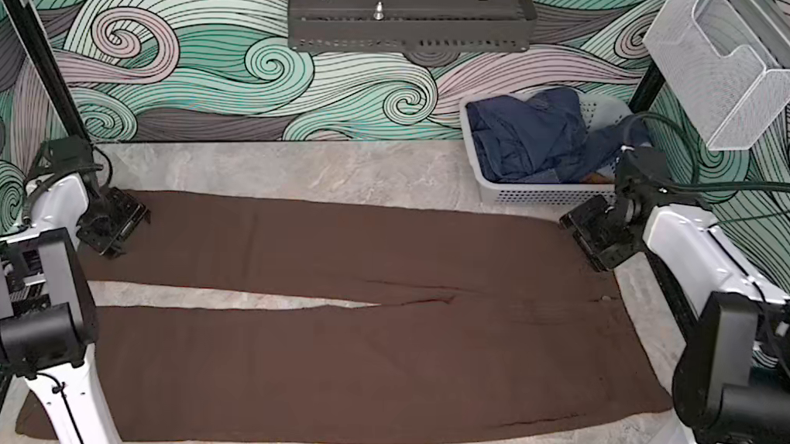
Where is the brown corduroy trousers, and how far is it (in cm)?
(509, 343), 92.8 cm
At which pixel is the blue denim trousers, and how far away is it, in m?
(540, 135), 1.148 m
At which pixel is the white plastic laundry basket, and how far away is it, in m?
(595, 109), 1.209 m
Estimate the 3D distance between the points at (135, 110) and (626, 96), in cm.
105.5
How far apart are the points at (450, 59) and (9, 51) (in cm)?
83.4
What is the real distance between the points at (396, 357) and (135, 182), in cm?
64.3
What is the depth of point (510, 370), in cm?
90.1
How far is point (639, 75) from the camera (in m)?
1.151
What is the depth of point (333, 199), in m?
1.156
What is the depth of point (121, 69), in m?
1.155
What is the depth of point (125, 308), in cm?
99.4
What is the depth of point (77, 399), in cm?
59.2
